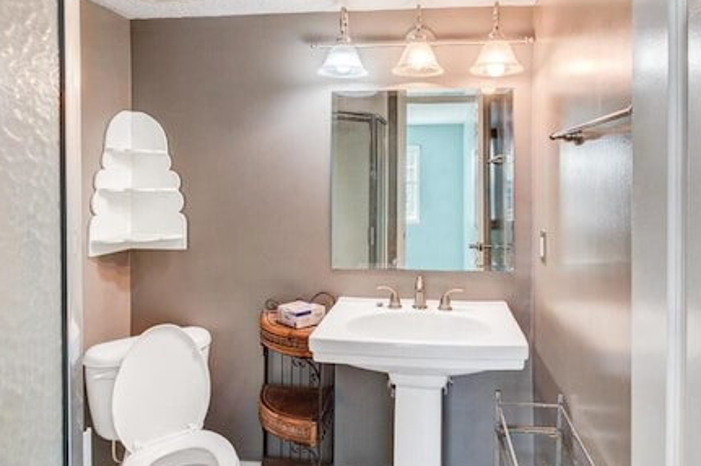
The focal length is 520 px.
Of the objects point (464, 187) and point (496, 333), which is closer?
point (496, 333)

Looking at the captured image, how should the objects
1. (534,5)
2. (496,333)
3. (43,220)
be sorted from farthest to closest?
(534,5) > (496,333) > (43,220)

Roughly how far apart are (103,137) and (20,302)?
189 centimetres

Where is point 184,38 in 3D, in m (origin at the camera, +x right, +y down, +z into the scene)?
(-0.77, -0.91, 2.44)

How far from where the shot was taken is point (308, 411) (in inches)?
82.3

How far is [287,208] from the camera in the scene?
93.9 inches

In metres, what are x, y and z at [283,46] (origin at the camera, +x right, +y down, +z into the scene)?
(-0.30, -0.85, 2.36)

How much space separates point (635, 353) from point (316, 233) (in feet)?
5.82

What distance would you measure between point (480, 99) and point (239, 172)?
1141 millimetres

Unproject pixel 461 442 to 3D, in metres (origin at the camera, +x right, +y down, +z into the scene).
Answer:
(0.50, 0.95, 2.30)

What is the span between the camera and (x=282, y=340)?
2.09 metres

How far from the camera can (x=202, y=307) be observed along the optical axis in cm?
246

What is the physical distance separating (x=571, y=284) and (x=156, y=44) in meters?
2.09

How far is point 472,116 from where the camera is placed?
7.44 feet

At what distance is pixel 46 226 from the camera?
63 centimetres

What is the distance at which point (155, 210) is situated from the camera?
2.42 metres

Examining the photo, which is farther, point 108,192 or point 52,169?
point 108,192

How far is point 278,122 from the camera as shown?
2379mm

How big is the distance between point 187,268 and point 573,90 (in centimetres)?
182

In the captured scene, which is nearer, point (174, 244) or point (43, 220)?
point (43, 220)

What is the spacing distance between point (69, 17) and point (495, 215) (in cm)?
189

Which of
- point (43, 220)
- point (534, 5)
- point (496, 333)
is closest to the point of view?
point (43, 220)

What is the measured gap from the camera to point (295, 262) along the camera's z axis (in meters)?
2.38
